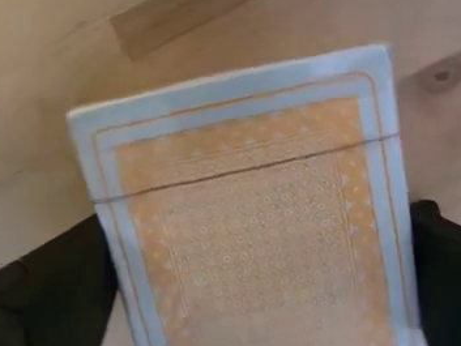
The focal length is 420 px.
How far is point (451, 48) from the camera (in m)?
0.097
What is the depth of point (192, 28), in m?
0.098
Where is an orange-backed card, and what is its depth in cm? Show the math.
Position in the image: (242, 163)
Edges: (111, 253), (406, 211)
Apparent size = √((406 − 111)² + (253 − 211)²) = 298 px
Actual size ≈ 6.2 cm
Distance = focal length × actual size / apparent size = 420 × 6.2 / 298 = 8.7 cm
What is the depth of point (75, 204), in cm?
10.7
